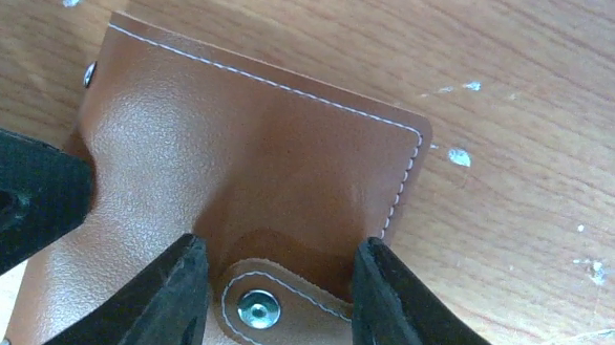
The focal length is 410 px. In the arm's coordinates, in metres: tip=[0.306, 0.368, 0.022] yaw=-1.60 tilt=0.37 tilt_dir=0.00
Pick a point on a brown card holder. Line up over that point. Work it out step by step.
Brown card holder: pixel (210, 142)
Where the gripper would land: (285, 253)
Error right in the image ≈ -0.016 m
Error up in the image ≈ 0.027 m
Image right, in the arm's axes = (cos(yaw), sin(yaw)) = (cos(-1.60), sin(-1.60)) = (-0.029, -1.000)
Image up, in the arm's axes = (-sin(yaw), cos(yaw)) = (1.000, -0.029)
Move = error right * image right + error up * image up = -0.016 * (-0.029, -1.000) + 0.027 * (1.000, -0.029) = (0.027, 0.015) m
Target = tip + move = (0.306, 0.368) + (0.027, 0.015) = (0.333, 0.383) m
Distance to move = sqrt(0.027^2 + 0.015^2) = 0.031 m
Lined up to begin with (within 0.02 m)? 0.031 >= 0.02, so no
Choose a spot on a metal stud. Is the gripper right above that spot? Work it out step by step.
Metal stud: pixel (259, 309)
Where the gripper would land: (285, 253)
Error right in the image ≈ -0.006 m
Error up in the image ≈ -0.010 m
Image right, in the arm's axes = (cos(yaw), sin(yaw)) = (cos(-1.60), sin(-1.60)) = (-0.029, -1.000)
Image up, in the arm's axes = (-sin(yaw), cos(yaw)) = (1.000, -0.029)
Move = error right * image right + error up * image up = -0.006 * (-0.029, -1.000) + (-0.010) * (1.000, -0.029) = (-0.010, 0.006) m
Target = tip + move = (0.306, 0.368) + (-0.010, 0.006) = (0.296, 0.374) m
Distance to move = sqrt((-0.010)^2 + 0.006^2) = 0.012 m
Lined up (within 0.02 m)? 0.012 < 0.02, so yes
